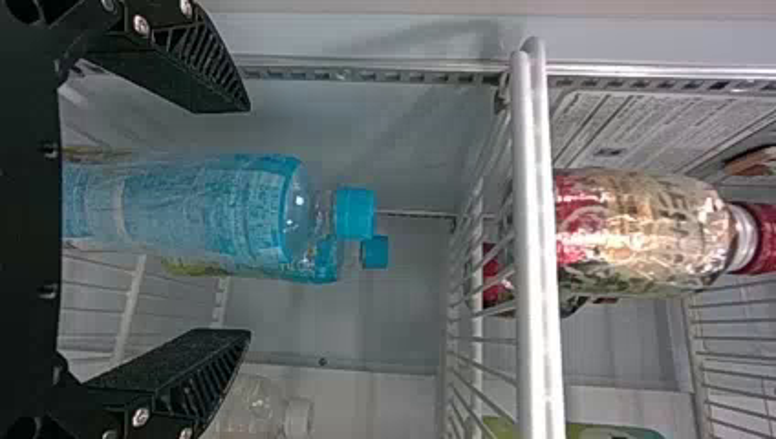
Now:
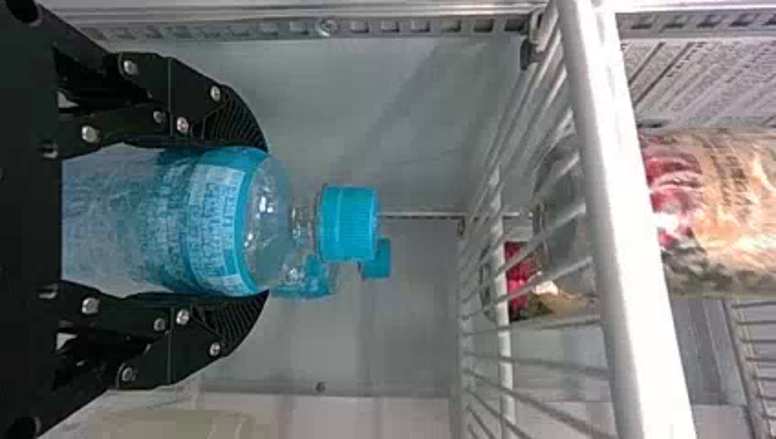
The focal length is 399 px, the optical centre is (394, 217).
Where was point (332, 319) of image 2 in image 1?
[335, 302]
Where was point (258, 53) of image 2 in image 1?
[288, 88]
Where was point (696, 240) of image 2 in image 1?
[601, 254]
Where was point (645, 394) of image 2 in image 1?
[533, 351]
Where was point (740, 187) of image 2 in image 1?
[632, 219]
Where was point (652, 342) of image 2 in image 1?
[542, 321]
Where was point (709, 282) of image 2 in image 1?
[611, 285]
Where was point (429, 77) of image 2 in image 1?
[424, 110]
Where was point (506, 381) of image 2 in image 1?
[476, 357]
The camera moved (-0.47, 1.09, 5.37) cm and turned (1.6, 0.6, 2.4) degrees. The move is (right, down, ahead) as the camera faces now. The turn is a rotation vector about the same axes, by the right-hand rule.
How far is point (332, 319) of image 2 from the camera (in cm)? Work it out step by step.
In image 1: (335, 302)
Lens distortion: small
Without the rotation = (335, 302) rotated by (-1.6, -0.6, -2.4) degrees = (334, 316)
Disparity in y = 316 - 319 = -3 px, too small to triangulate
Depth by eye ≈ 44.9 cm
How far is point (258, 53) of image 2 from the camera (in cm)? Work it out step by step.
In image 1: (288, 88)
Lens distortion: small
Without the rotation = (288, 88) rotated by (-1.6, -0.6, -2.4) degrees = (279, 104)
Disparity in y = 104 - 53 = 51 px
Pixels from centre = 104 - 217 = -113 px
Depth = (focal length · move down - pixels from centre · move ahead) / disparity = (399 · 1.09 - (-113) · 5.37) / 51 = (434.91 - (-606.81)) / 51 = 1041.72 / 51 = 20.4 cm
